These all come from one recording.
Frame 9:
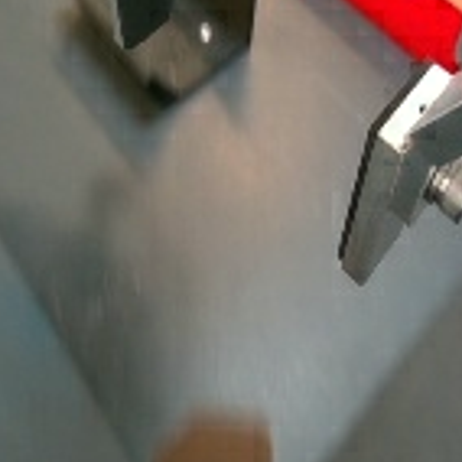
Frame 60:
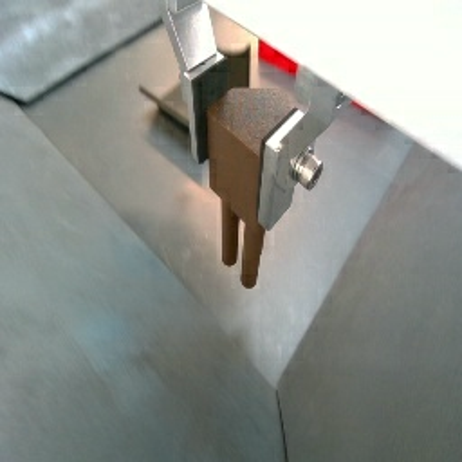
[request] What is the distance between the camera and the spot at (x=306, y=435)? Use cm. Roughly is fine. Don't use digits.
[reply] Eighteen centimetres
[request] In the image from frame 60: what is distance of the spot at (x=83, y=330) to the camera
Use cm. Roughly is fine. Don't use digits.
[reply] Eighteen centimetres
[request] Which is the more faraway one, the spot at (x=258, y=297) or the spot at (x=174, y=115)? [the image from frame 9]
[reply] The spot at (x=174, y=115)
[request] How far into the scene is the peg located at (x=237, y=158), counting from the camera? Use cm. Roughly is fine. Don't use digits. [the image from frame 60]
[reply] Thirteen centimetres
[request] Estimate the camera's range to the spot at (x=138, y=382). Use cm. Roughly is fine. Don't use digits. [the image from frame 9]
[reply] Twenty-nine centimetres
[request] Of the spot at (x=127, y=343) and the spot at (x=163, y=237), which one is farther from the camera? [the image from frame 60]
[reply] The spot at (x=163, y=237)
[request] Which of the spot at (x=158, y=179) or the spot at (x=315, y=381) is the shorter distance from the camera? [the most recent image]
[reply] The spot at (x=315, y=381)
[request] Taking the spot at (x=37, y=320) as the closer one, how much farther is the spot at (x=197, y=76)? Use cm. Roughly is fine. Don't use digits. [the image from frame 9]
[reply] Ten centimetres
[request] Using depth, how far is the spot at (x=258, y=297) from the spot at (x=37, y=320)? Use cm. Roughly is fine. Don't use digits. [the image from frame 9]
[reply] Thirteen centimetres
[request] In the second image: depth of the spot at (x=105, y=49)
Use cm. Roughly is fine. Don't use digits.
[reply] Fifty-two centimetres
